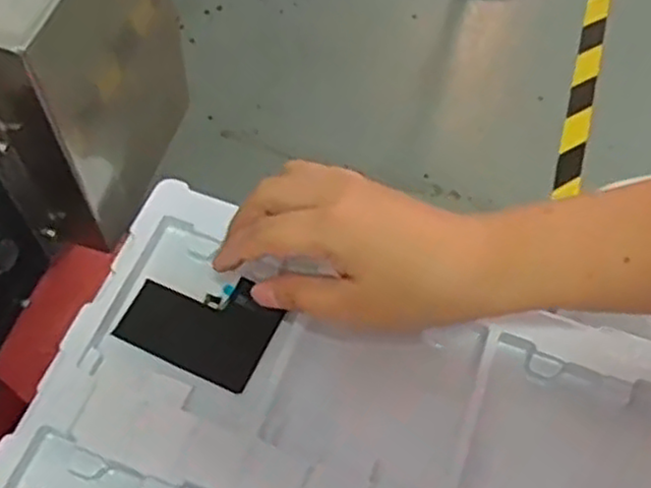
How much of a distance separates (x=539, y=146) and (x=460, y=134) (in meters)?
0.136

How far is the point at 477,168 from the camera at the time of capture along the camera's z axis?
3.927 ft

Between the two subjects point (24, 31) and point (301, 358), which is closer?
point (24, 31)

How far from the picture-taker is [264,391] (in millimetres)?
370

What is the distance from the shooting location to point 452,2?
137.3 centimetres

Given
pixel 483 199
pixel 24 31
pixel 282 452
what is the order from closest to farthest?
pixel 24 31
pixel 282 452
pixel 483 199

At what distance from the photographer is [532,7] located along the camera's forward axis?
138.1 cm

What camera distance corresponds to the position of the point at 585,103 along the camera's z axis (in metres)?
1.276

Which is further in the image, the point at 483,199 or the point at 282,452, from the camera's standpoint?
the point at 483,199

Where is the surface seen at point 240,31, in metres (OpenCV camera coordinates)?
(-0.154, -0.388, 1.313)

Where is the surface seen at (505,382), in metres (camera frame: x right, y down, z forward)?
(0.095, 0.074, 0.380)

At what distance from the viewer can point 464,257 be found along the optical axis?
0.323 metres

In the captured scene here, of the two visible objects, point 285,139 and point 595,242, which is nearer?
point 595,242

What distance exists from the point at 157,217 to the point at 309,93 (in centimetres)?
87.5

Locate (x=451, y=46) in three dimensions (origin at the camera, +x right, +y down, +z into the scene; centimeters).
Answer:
(23.0, -36.2, 131.3)

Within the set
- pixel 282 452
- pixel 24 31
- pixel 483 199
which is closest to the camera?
pixel 24 31

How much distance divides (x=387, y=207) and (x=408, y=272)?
31mm

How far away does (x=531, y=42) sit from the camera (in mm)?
1341

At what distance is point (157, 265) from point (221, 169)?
2.517 ft

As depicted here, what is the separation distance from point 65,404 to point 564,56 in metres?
1.202

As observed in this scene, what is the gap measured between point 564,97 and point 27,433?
1.147 m

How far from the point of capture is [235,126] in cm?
120.6

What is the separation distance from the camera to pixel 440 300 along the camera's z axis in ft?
1.067
